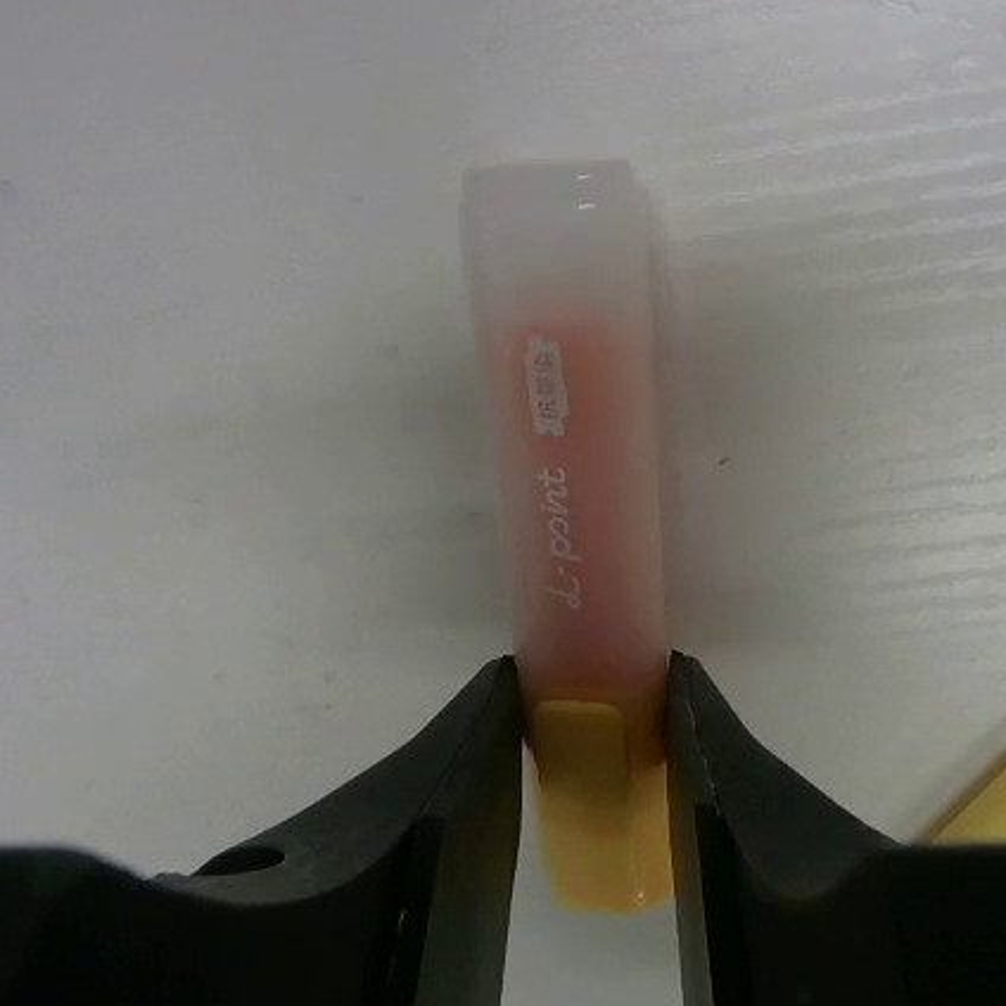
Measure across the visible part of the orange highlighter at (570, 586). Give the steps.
Physical span ≈ 11.3 cm
Edge pixels: (559, 165), (580, 910)
Apparent span = √((580 - 559)² + (910 - 165)²) = 745 px
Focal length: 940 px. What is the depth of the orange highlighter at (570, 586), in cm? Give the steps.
Depth = focal length × physical span / apparent span = 940 × 11.3 / 745 = 14.3 cm
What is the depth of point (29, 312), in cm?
15.2
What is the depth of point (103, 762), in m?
0.192
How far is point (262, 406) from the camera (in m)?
0.154
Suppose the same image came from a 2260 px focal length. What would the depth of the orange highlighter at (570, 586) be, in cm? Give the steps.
Depth = focal length × physical span / apparent span = 2260 × 11.3 / 745 = 34.3 cm
